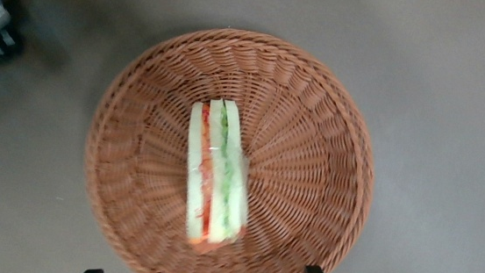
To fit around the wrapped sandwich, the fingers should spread 0.052 meters.
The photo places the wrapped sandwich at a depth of 0.292 meters.
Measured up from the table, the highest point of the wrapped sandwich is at 0.131 meters.
